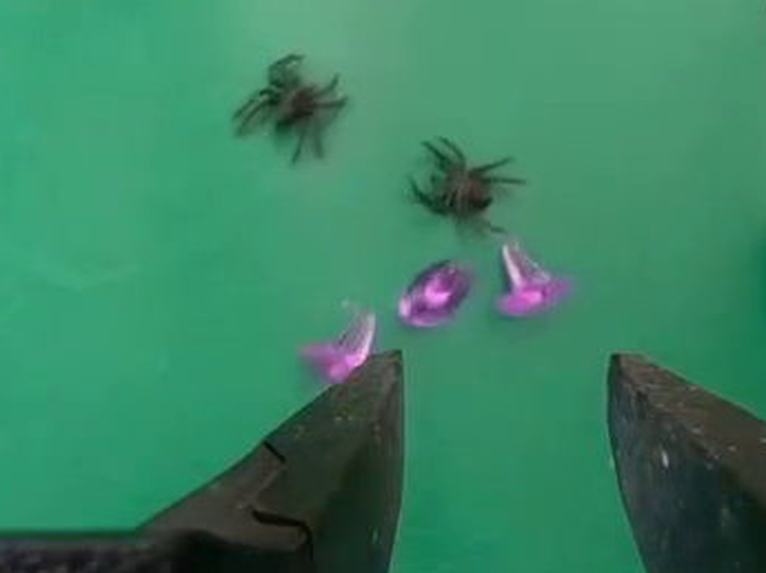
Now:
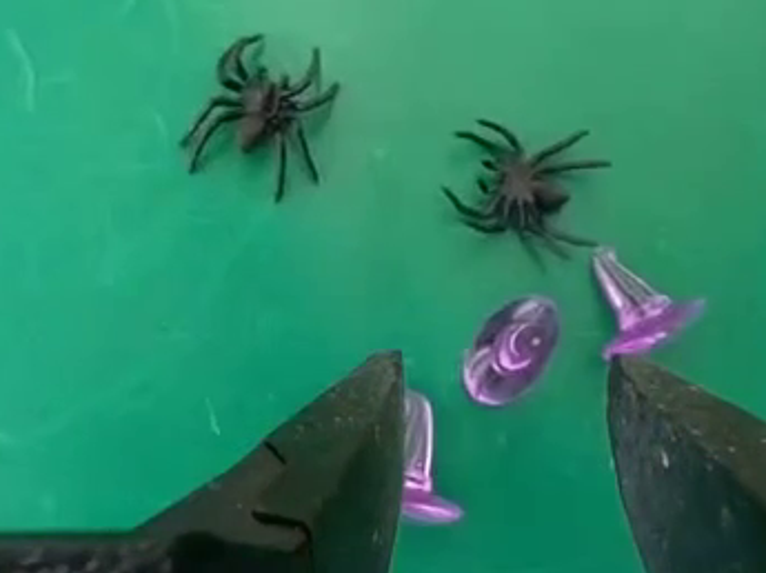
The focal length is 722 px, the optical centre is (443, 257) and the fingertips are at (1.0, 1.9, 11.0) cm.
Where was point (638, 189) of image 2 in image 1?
[543, 205]
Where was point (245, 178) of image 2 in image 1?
[274, 144]
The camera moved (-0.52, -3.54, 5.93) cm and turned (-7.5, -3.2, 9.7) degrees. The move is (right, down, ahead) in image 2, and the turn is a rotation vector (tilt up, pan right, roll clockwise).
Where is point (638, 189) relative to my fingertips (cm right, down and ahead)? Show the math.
In image 1: (543, 205)
Lens distortion: small
Without the rotation = (543, 205) rotated by (7.5, 3.2, -9.7) degrees = (568, 88)
Parallax in y = 88 - 189 = -101 px
Pixels from centre = 88 - 257 = -169 px
Depth = (focal length * move down - pixels from centre * move ahead) / parallax = (722 * (-3.54) - (-169) * 5.93) / (-101) = (-2555.88 - (-1002.17)) / (-101) = -1553.71 / (-101) = 15.4 cm
Right of the camera = (x - centre x) * depth / focal length = (638 - 443) * 15.4 / 722 = 4.2 cm
Down from the camera = (y - centre y) * depth / focal length = (189 - 257) * 15.4 / 722 = -1.5 cm
From the fingertips = (right, down, depth) - fingertips = (4.2, -1.5, 15.4) - (1.0, 1.9, 11.0) = (3.2, -3.4, 4.4) cm
Between the fingers? no
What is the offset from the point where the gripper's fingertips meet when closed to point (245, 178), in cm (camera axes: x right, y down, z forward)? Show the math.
In image 1: (274, 144)
Lens distortion: small
Without the rotation = (274, 144) rotated by (7.5, 3.2, -9.7) degrees = (287, 75)
Parallax in y = 75 - 178 = -103 px
Pixels from centre = 75 - 257 = -182 px
Depth = (focal length * move down - pixels from centre * move ahead) / parallax = (722 * (-3.54) - (-182) * 5.93) / (-103) = (-2555.88 - (-1079.26)) / (-103) = -1476.62 / (-103) = 14.3 cm
Right of the camera = (x - centre x) * depth / focal length = (245 - 443) * 14.3 / 722 = -3.9 cm
Down from the camera = (y - centre y) * depth / focal length = (178 - 257) * 14.3 / 722 = -1.6 cm
From the fingertips = (right, down, depth) - fingertips = (-3.9, -1.6, 14.3) - (1.0, 1.9, 11.0) = (-4.9, -3.5, 3.3) cm
Between the fingers? no
